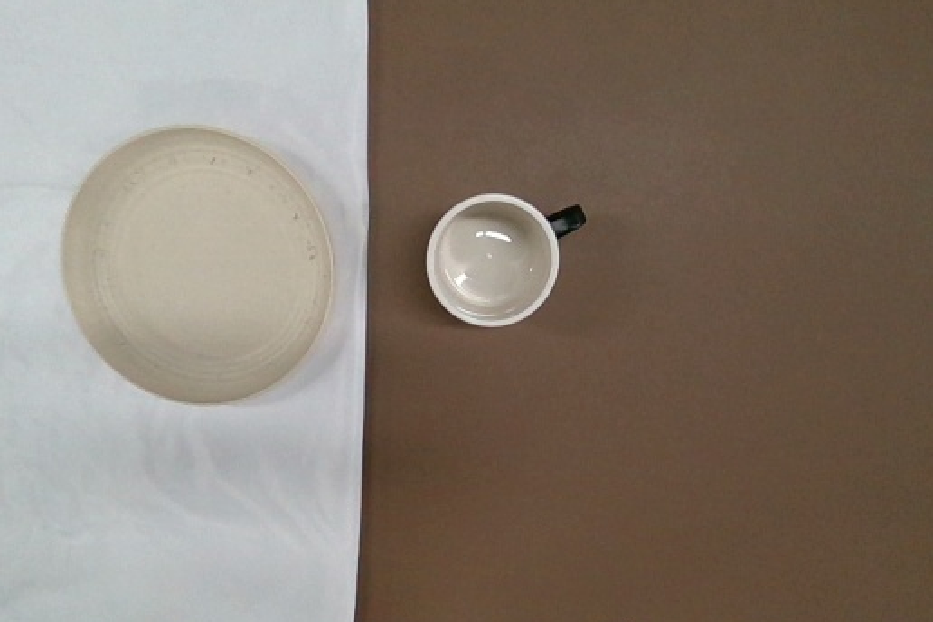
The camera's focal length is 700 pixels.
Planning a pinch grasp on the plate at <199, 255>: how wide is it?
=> 22.7cm
